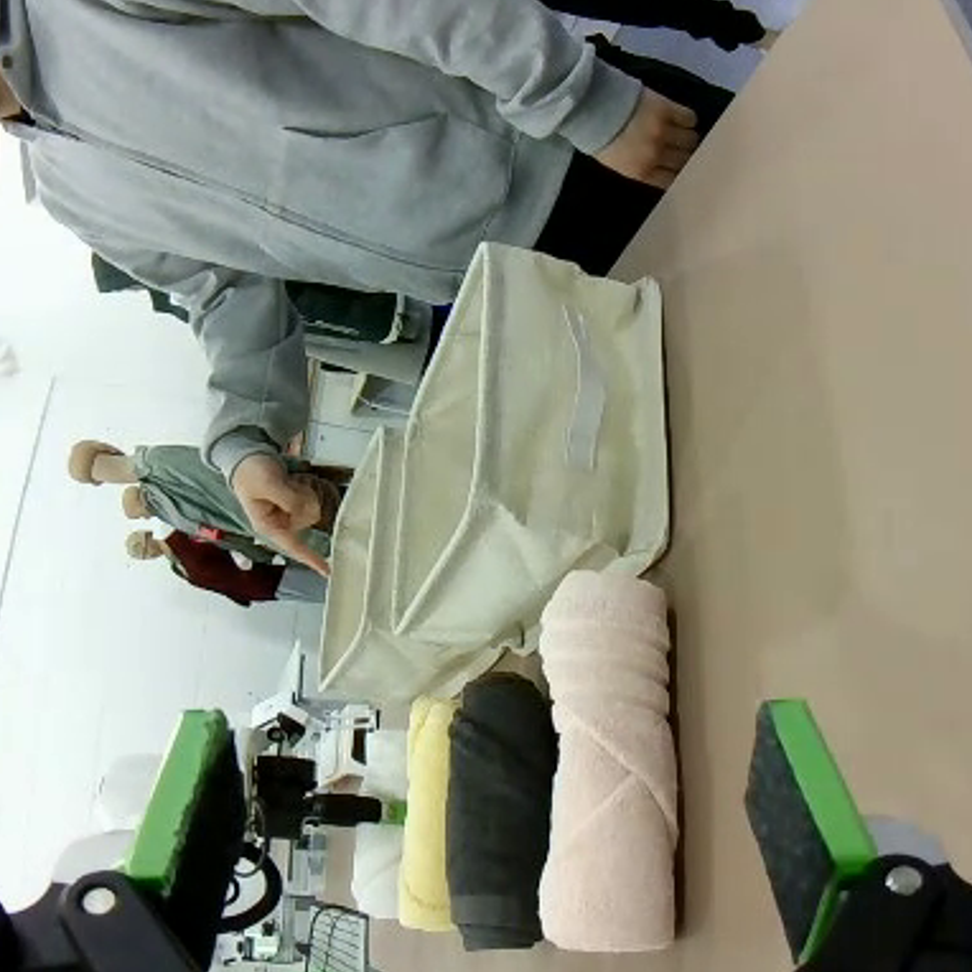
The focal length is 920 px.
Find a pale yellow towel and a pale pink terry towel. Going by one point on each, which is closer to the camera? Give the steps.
Pale yellow towel: pixel (418, 889), depth ≈ 78.0 cm
Pale pink terry towel: pixel (604, 627), depth ≈ 52.1 cm
Comparison: 52.1 < 78.0
Closer to the camera: pale pink terry towel
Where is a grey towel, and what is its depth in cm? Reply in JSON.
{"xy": [502, 736], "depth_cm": 66.3}
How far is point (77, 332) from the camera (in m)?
4.358
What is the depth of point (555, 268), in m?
0.632
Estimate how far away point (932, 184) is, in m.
0.386
